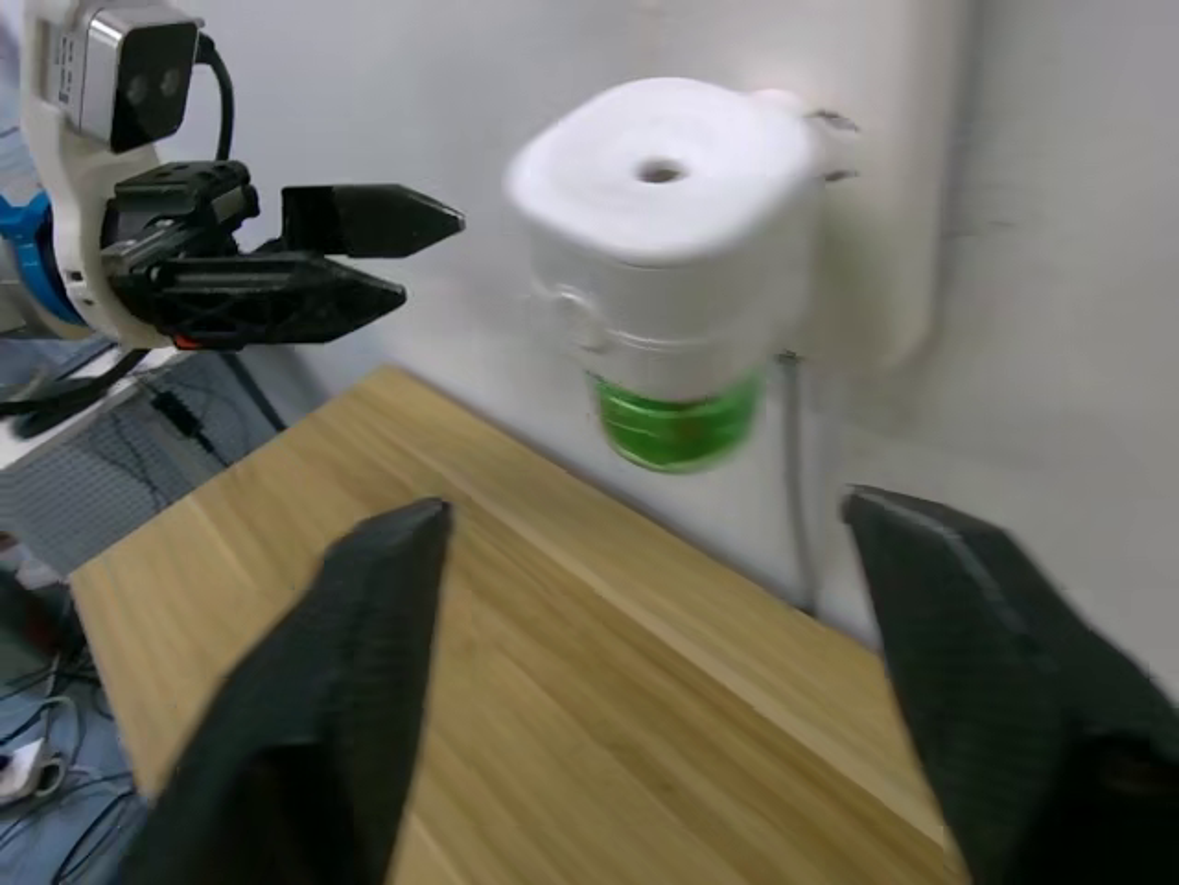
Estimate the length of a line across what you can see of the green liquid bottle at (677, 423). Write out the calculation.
Real size ~ 3.8 cm
Opposite edges: (602, 426), (752, 421)
Apparent size = sqrt((752 - 602)**2 + (426 - 421)**2) = 150 px
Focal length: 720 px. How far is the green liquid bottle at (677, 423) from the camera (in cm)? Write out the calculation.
Distance = focal length * real size / apparent size = 720 * 3.8 / 150 = 18.2 cm
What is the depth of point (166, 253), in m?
0.25
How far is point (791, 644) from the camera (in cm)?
34.5
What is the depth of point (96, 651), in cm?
46.1
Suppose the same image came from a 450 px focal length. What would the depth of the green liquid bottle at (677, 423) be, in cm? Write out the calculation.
Distance = focal length * real size / apparent size = 450 * 3.8 / 150 = 11.4 cm
